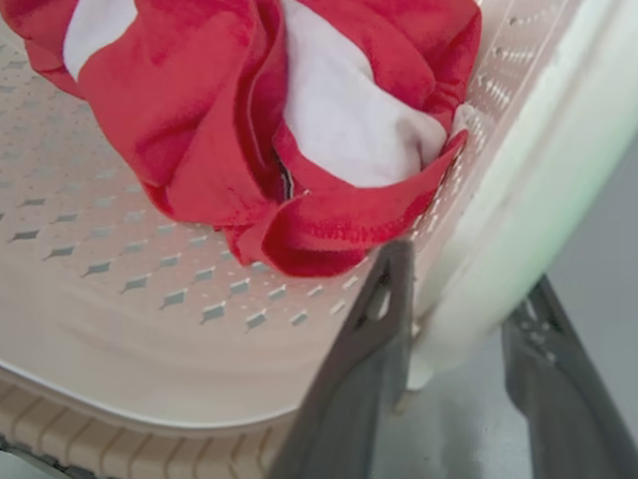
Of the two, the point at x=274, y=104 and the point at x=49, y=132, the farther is the point at x=49, y=132.
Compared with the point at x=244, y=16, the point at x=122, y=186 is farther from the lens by 42 millimeters.
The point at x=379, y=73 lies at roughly 188 millimeters from the camera.
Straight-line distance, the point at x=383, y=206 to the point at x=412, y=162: 19 millimeters.
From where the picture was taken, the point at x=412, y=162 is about 182 millimeters away.
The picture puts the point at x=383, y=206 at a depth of 182 millimeters.
